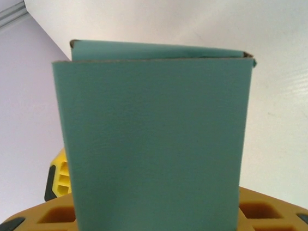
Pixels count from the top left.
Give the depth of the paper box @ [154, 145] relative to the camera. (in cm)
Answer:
about 5.2 centimetres
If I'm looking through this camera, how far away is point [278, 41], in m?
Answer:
about 0.181 metres
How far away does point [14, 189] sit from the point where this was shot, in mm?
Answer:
about 655 millimetres
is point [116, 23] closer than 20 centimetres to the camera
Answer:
no
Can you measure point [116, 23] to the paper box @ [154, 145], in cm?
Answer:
about 34.9 centimetres
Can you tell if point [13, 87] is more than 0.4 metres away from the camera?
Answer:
yes
